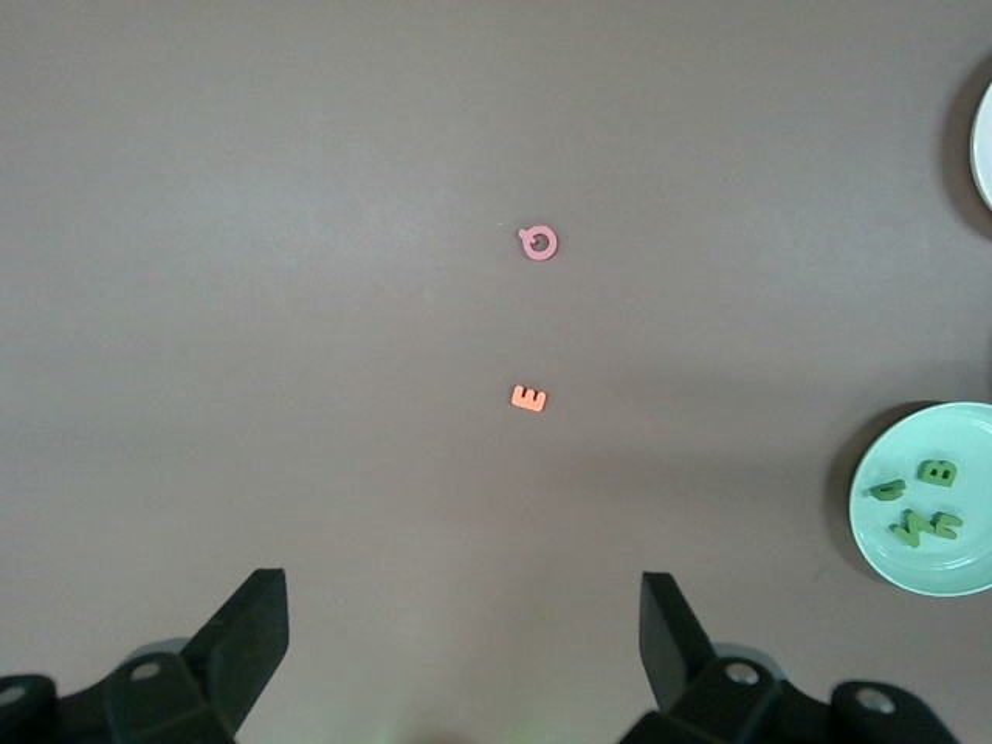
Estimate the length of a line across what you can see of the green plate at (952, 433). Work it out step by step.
Physical span: about 18.5 cm
Opposite edges: (920, 411), (920, 592)
Apparent span = 592 - 411 = 181 px
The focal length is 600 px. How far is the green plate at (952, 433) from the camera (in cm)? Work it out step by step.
Depth = focal length * physical span / apparent span = 600 * 18.5 / 181 = 61.3 cm
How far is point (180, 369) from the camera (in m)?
0.622
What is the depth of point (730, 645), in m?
0.641
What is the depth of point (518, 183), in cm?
58.1
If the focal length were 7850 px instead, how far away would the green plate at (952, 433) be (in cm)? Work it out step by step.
Depth = focal length * physical span / apparent span = 7850 * 18.5 / 181 = 802.3 cm
